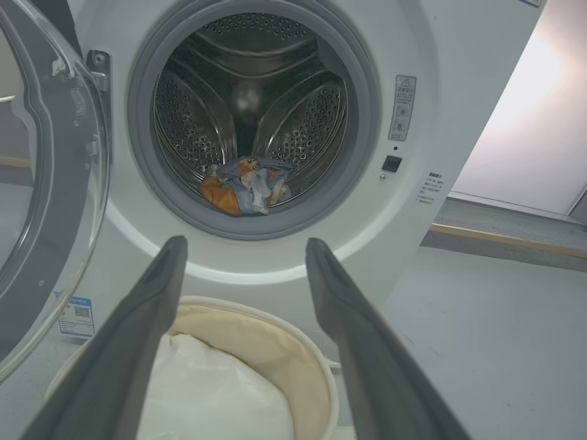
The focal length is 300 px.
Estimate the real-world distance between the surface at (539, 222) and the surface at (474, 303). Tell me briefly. As the crow flies, the surface at (539, 222) to the surface at (474, 303) is 95.2cm.
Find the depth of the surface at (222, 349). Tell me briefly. The range from the camera to the surface at (222, 349) is 54.0cm.
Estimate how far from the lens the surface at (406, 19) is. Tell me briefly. The surface at (406, 19) appears at a camera distance of 35.5cm.
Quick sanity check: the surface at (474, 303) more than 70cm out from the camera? yes
